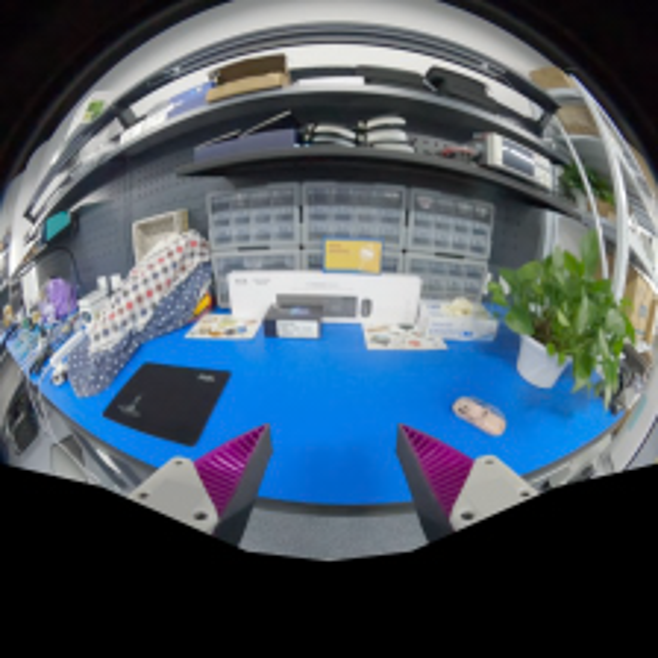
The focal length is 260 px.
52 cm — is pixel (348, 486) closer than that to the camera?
Yes.
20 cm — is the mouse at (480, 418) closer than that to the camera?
No.
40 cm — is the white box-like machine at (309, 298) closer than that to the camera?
No.
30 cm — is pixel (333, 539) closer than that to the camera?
No.
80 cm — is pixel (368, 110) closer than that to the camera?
Yes.
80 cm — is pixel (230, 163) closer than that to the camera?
Yes.
